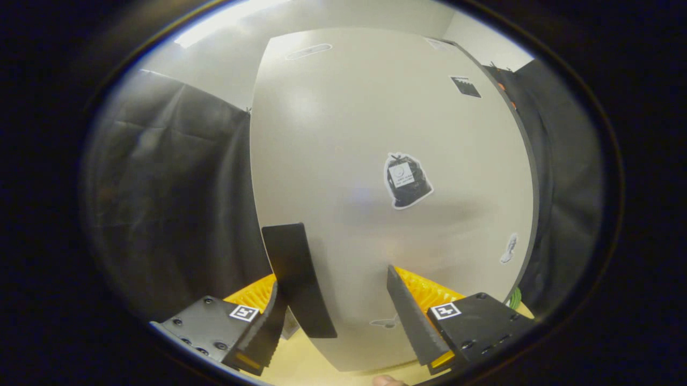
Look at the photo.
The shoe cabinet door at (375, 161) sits 6.3 in from the camera.
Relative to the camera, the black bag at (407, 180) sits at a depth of 6.1 in.
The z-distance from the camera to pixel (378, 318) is 6.0 in.
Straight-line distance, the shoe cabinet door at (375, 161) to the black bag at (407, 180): 1.4 in.
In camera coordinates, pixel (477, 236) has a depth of 5.8 in.
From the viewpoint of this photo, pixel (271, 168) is 6.5 in away.
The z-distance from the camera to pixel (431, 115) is 6.1 in.
